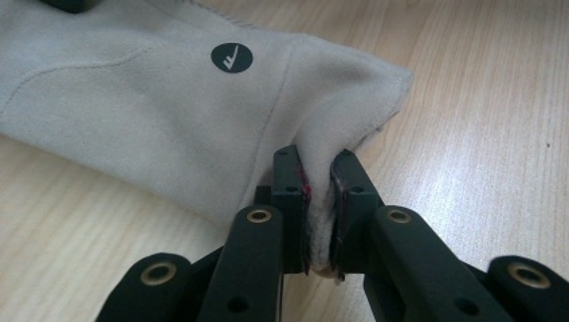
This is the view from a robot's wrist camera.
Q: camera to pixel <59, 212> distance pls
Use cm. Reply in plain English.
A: Relative to the camera, pixel <59, 212> sits at a depth of 13.7 cm.
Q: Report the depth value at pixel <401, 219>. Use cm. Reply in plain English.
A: Measured from the camera, pixel <401, 219> is 7.1 cm away.
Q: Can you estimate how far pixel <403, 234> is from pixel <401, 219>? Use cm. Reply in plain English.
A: Taking depth into account, pixel <401, 219> and pixel <403, 234> are 0.7 cm apart.
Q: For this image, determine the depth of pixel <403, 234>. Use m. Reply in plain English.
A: Relative to the camera, pixel <403, 234> sits at a depth of 0.064 m.
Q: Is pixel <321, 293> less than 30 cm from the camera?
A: yes
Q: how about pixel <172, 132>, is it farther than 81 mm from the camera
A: yes
